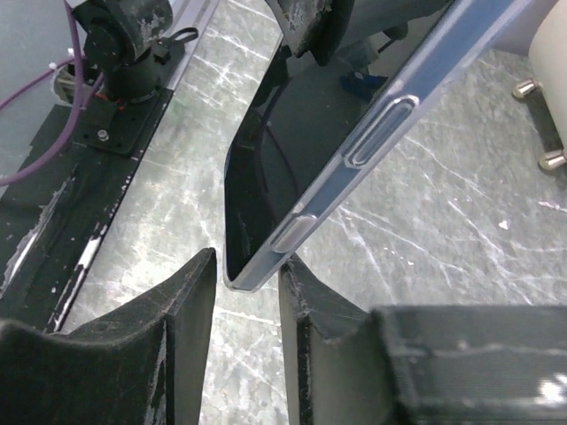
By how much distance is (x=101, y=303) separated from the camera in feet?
1.179

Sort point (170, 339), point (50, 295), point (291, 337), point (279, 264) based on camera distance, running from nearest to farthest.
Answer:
point (170, 339)
point (291, 337)
point (279, 264)
point (50, 295)

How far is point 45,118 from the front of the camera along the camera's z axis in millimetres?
441

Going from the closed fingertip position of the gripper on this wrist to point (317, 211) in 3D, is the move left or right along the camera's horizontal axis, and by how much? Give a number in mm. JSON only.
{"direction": "right", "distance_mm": 23}

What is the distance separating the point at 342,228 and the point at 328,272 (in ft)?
0.181

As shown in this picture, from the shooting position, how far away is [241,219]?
0.463 feet

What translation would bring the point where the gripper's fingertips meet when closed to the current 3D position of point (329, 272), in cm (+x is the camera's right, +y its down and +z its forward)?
(6.2, 4.5, 26.0)

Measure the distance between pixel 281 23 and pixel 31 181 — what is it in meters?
0.393

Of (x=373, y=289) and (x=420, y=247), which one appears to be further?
(x=420, y=247)

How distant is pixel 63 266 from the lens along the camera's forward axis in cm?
36.9

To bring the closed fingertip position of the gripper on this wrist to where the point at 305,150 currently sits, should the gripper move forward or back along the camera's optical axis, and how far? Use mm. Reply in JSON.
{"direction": "back", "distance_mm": 46}

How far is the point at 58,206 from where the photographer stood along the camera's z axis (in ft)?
1.293

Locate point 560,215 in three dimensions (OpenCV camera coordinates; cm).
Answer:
(33.9, 0.4, 48.7)

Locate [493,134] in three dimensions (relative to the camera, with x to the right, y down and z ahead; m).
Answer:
(0.284, -0.107, 0.536)

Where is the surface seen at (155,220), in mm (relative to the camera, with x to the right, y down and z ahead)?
(-138, 8, 408)

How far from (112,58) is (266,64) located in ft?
0.733

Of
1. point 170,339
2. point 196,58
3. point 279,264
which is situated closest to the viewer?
point 170,339

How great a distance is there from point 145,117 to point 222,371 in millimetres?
303

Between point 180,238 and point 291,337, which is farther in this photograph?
point 180,238

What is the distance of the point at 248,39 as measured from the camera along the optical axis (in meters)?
0.558

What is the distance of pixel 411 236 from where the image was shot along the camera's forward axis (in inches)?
17.45

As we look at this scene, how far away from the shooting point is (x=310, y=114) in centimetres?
10.4

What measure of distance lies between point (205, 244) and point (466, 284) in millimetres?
284

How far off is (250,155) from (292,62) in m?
0.038

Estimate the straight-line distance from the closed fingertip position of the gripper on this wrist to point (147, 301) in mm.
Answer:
60

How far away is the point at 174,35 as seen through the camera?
1.681 ft
